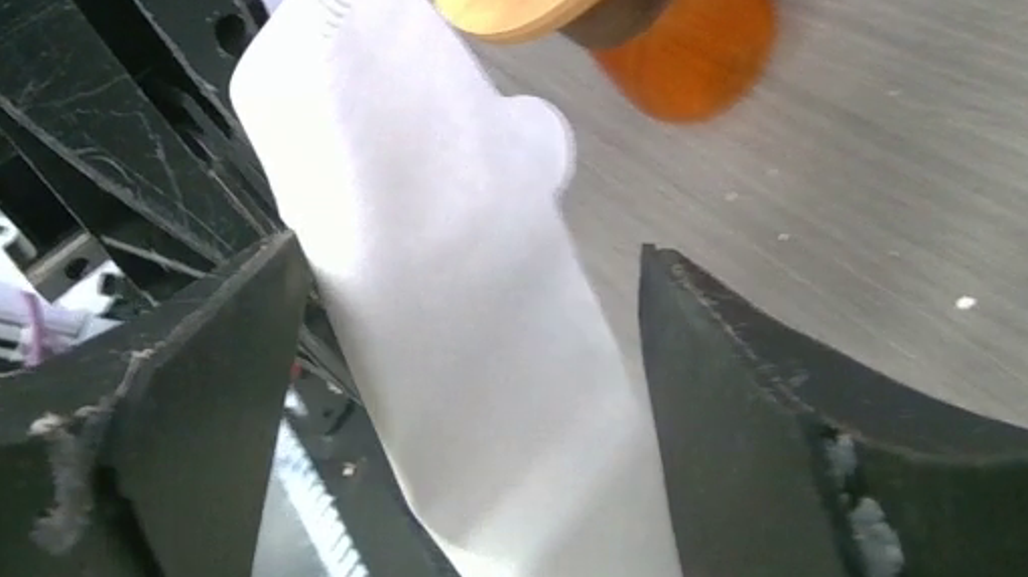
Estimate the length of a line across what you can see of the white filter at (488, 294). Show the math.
Physical span ≈ 4.0 cm
Edges: (347, 356), (575, 256)
Apparent span = √((575 − 347)² + (356 − 256)²) = 249 px
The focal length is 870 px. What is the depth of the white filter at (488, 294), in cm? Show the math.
Distance from the camera = focal length × physical span / apparent span = 870 × 4.0 / 249 = 14.0 cm
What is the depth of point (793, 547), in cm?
7.6
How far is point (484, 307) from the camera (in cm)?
13.4
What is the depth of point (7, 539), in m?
0.059
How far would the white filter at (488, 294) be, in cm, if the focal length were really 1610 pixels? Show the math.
Distance from the camera = focal length × physical span / apparent span = 1610 × 4.0 / 249 = 25.9 cm
